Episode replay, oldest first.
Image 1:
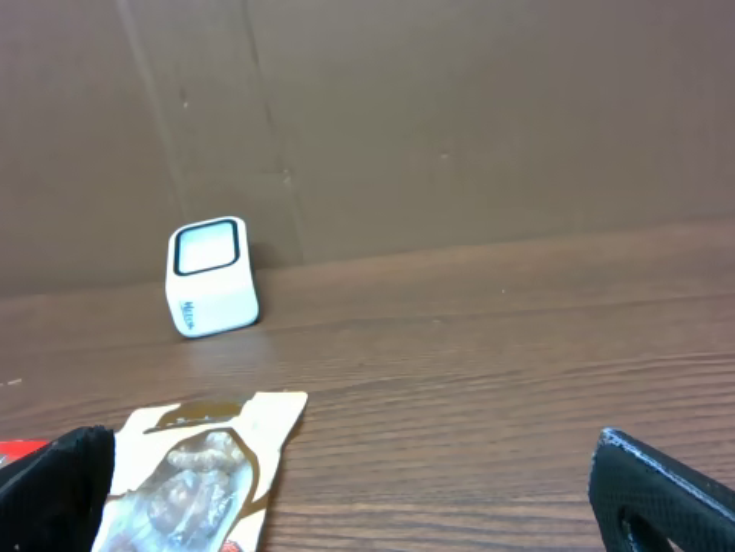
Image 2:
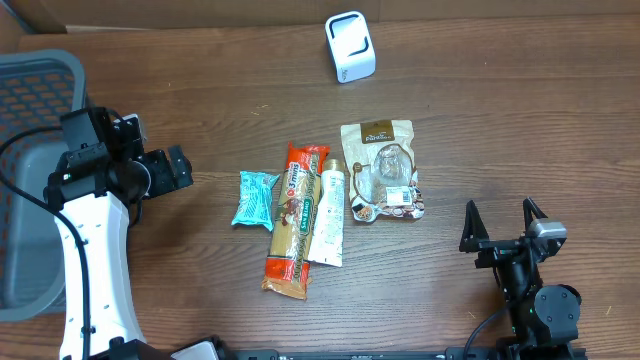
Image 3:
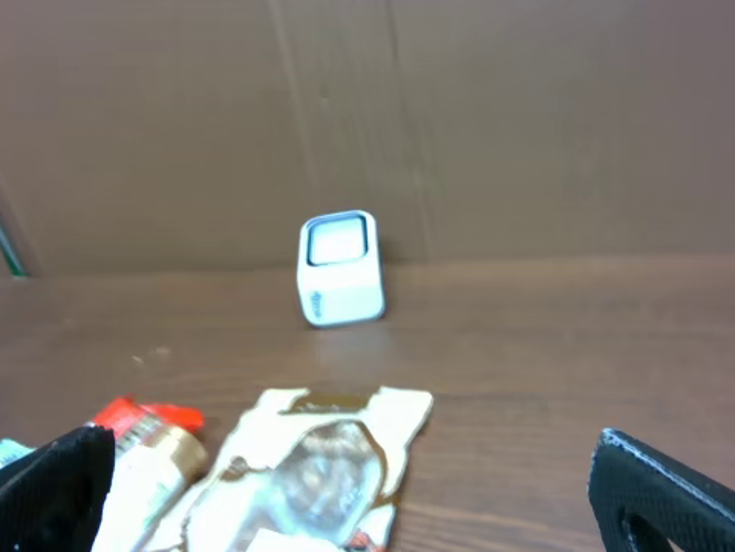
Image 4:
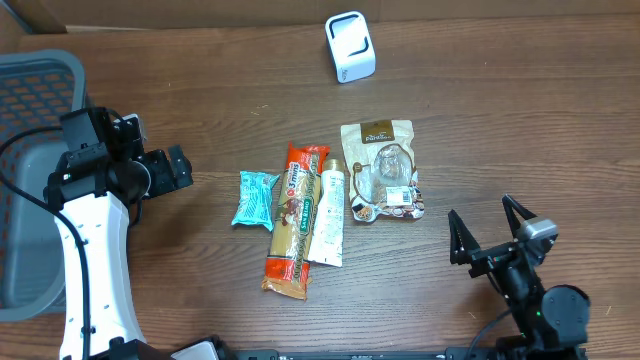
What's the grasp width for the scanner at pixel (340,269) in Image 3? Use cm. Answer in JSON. {"answer_cm": 9.3}
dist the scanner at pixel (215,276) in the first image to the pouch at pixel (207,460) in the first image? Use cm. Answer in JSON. {"answer_cm": 23.2}
